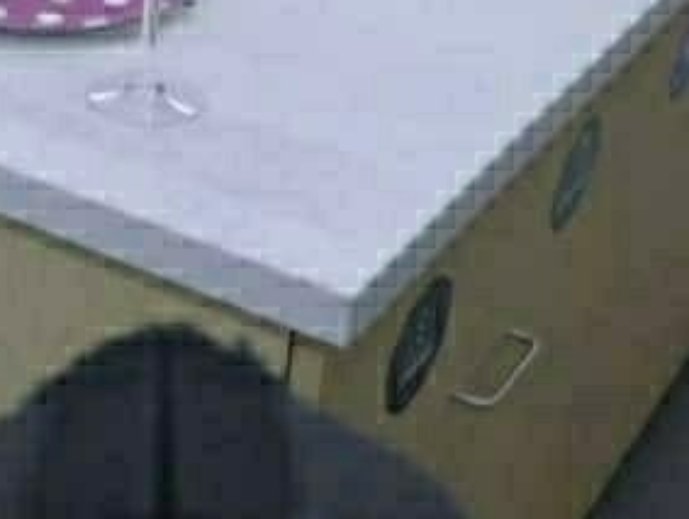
The surface at column 563, row 203 and the surface at column 653, row 359 are 0.729 m apart.
The camera's distance to the surface at column 458, row 269 comes out to 1.015 m.
The distance between the lens and the surface at column 505, row 227 is 1.084 m.
Relative to the camera, the surface at column 205, row 105 sits at a depth of 0.942 m.
Checking the surface at column 563, row 203 against the surface at column 519, row 105, the one with less depth is the surface at column 519, row 105.
The distance of the surface at column 519, row 105 from the surface at column 497, row 188 is about 0.065 m.
